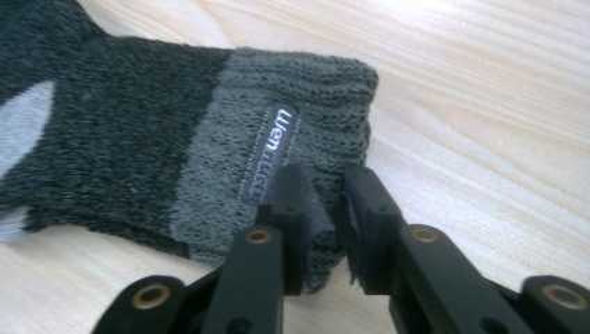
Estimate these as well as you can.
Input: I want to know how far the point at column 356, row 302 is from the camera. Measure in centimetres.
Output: 13.4 cm
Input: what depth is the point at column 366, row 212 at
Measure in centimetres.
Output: 7.7 cm
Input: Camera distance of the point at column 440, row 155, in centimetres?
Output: 14.7 cm
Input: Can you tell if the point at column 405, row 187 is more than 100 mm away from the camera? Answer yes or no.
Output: Yes
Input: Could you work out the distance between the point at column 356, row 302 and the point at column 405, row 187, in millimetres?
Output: 58 mm
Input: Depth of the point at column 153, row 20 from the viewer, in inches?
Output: 7.0 in
